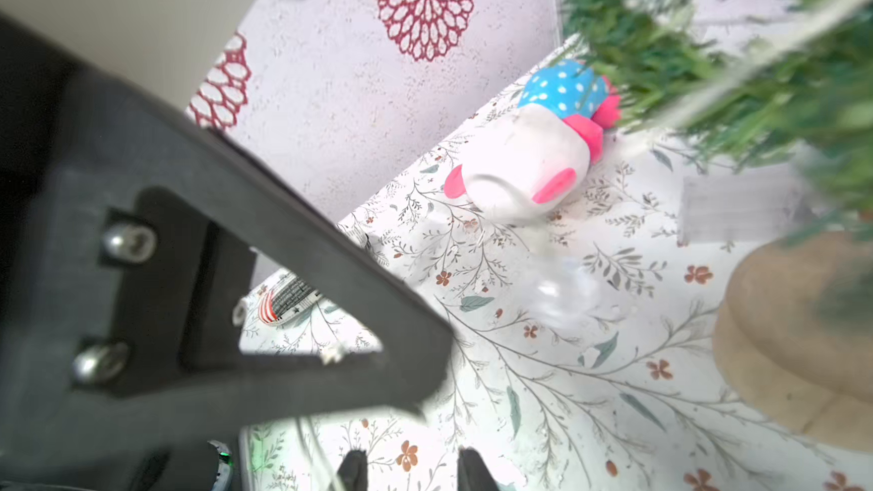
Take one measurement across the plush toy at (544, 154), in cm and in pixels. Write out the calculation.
Real size: about 9.7 cm
Edge pixels: (503, 116), (576, 183)
Size in the image = sqrt((576 - 503)^2 + (183 - 116)^2) = 99 px
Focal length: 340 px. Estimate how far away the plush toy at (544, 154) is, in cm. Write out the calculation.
Depth = focal length * real size / size in the image = 340 * 9.7 / 99 = 33.3 cm
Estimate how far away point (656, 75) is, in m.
0.110
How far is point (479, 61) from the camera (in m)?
0.588
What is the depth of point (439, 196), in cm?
45.5
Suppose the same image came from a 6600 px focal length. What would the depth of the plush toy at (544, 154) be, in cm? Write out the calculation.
Depth = focal length * real size / size in the image = 6600 * 9.7 / 99 = 646.7 cm
